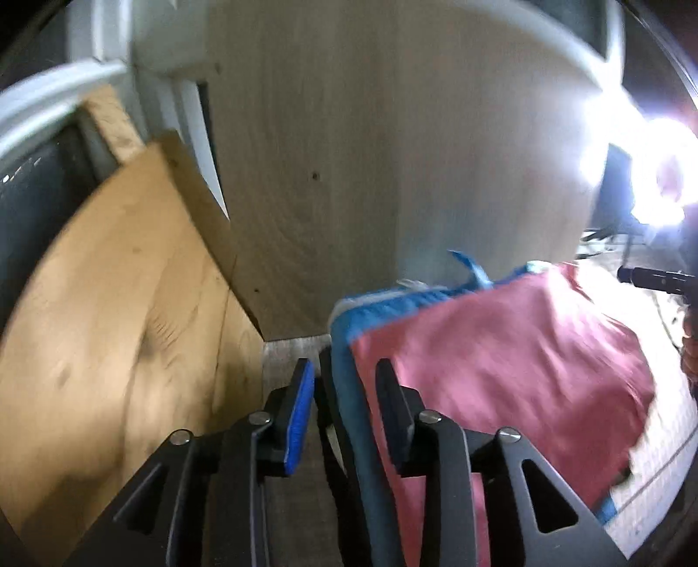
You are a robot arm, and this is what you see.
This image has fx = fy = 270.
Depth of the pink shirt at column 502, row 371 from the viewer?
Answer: Approximately 0.137 meters
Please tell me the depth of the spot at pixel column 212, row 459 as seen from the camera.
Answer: Approximately 0.066 meters
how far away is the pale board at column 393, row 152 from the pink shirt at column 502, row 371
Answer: Approximately 0.217 meters
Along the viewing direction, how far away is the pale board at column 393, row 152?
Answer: Approximately 0.238 meters
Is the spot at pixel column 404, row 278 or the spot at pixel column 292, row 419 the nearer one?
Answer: The spot at pixel column 292, row 419
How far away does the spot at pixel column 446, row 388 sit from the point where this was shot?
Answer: Approximately 0.135 meters
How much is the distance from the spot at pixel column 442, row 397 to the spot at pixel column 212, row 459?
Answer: Approximately 0.116 meters
